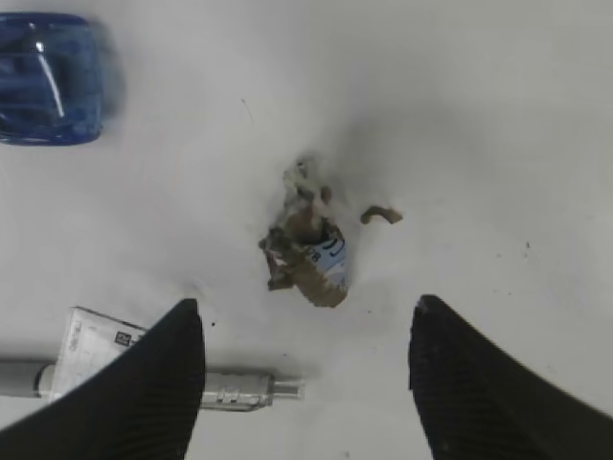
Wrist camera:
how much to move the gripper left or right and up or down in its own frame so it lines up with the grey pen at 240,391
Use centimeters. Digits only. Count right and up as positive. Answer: [-2.2, -5.5]
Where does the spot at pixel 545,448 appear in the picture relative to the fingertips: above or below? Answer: Below.
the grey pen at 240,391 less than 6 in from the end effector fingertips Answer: Yes.
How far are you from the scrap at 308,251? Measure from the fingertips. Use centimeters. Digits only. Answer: 2.0
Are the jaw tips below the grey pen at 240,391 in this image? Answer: No.
